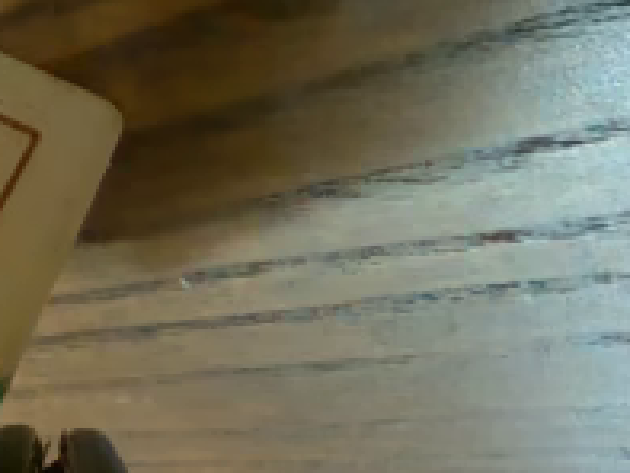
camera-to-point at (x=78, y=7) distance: 8.4 centimeters
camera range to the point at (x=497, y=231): 9.6 centimeters
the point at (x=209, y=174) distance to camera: 9.6 centimeters
